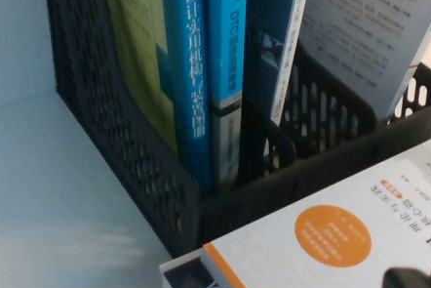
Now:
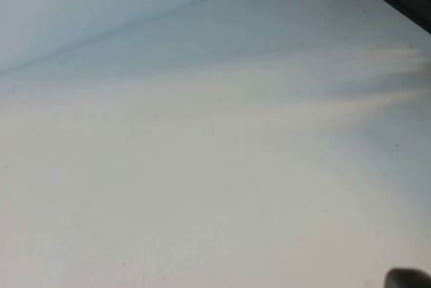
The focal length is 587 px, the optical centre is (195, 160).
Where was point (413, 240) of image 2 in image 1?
out of view
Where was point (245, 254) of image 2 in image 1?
out of view
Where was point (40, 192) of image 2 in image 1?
out of view
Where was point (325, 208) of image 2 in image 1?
out of view
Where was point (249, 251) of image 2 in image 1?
out of view
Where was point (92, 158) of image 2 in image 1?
out of view
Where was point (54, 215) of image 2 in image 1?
out of view
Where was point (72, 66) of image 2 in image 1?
out of view
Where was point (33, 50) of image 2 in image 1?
out of view
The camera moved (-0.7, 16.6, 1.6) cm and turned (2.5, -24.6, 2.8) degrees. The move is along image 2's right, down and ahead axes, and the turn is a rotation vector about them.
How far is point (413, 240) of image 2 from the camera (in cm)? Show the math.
In image 1: out of view, so can't triangulate
Estimated depth ≈ 31.6 cm
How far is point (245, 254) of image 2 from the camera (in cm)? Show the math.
In image 1: out of view, so can't triangulate
Estimated depth ≈ 33.5 cm
